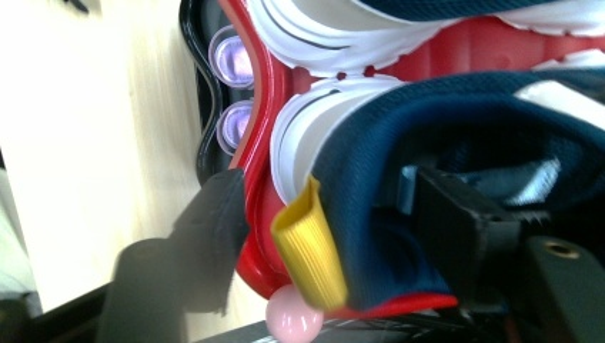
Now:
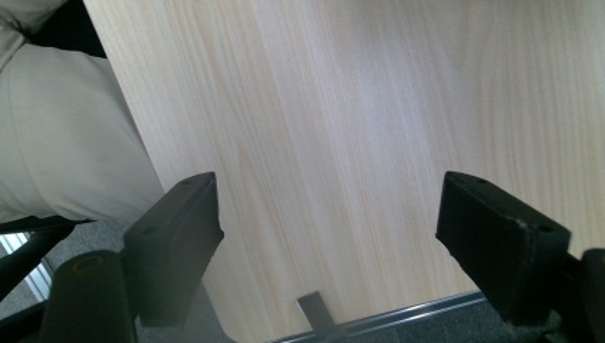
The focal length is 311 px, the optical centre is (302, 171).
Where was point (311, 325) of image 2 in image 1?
out of view
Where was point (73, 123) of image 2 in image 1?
out of view
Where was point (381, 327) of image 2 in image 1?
out of view
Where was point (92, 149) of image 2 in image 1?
out of view
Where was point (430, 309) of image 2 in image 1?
out of view
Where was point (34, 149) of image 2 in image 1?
out of view
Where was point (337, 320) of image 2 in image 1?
out of view
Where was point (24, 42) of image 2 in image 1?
out of view
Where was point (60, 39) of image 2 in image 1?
out of view
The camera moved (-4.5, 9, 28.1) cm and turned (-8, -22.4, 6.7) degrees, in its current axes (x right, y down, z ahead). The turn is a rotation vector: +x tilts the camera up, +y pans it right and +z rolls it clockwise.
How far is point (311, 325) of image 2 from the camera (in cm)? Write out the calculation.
Match in image 1: out of view, so can't triangulate
Estimated depth ≈ 28.1 cm
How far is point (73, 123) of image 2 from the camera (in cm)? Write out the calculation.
Match in image 1: out of view, so can't triangulate
Estimated depth ≈ 30.1 cm
